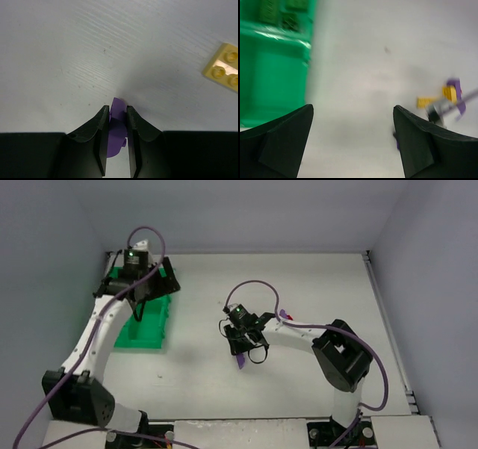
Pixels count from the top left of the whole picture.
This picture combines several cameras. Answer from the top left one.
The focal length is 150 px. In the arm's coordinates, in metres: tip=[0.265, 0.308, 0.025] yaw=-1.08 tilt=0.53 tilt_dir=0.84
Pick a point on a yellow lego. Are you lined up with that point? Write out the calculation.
Yellow lego: at (225, 67)
Spot straight below the gripper: (117, 108)
Offset right in the picture ≈ 0.094 m
Offset up in the picture ≈ 0.044 m
Picture right, in the arm's axes = (cos(yaw), sin(yaw)) = (cos(-1.08), sin(-1.08)) = (0.471, -0.882)
Picture up, in the arm's axes = (-sin(yaw), cos(yaw)) = (0.882, 0.471)
Move = offset right × picture right + offset up × picture up = 0.094 × (0.471, -0.882) + 0.044 × (0.882, 0.471) = (0.083, -0.062) m
Goal = tip + move = (0.265, 0.308) + (0.083, -0.062) = (0.348, 0.246) m
Distance to move = √(0.083² + (-0.062)²) = 0.104 m
Lined up (within 0.02 m)? 0.104 ≥ 0.02, so no
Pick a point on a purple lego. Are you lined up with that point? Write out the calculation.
Purple lego: at (117, 128)
Spot straight below the gripper: (117, 108)
Offset right in the picture ≈ 0.004 m
Offset up in the picture ≈ -0.010 m
Picture right, in the arm's axes = (cos(yaw), sin(yaw)) = (cos(-1.08), sin(-1.08)) = (0.471, -0.882)
Picture up, in the arm's axes = (-sin(yaw), cos(yaw)) = (0.882, 0.471)
Move = offset right × picture right + offset up × picture up = 0.004 × (0.471, -0.882) + (-0.010) × (0.882, 0.471) = (-0.007, -0.008) m
Goal = tip + move = (0.265, 0.308) + (-0.007, -0.008) = (0.258, 0.300) m
Distance to move = √((-0.007)² + (-0.008)²) = 0.011 m
Lined up (within 0.02 m)? 0.011 < 0.02, so yes
